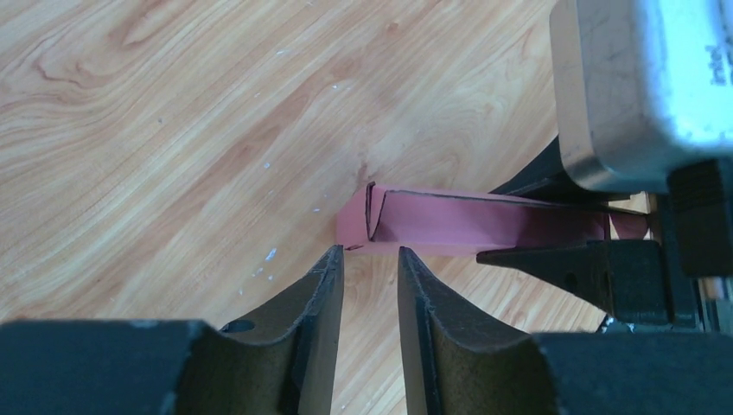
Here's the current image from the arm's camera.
Input: Which one is closer to the lens, point (x=589, y=362) or point (x=59, y=164), in this image?
Output: point (x=589, y=362)
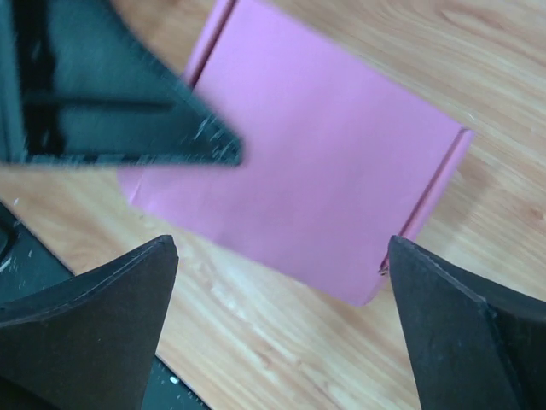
Input: Which one is closer to the lens, point (x=291, y=97) or point (x=41, y=130), in this image?
Output: point (x=41, y=130)
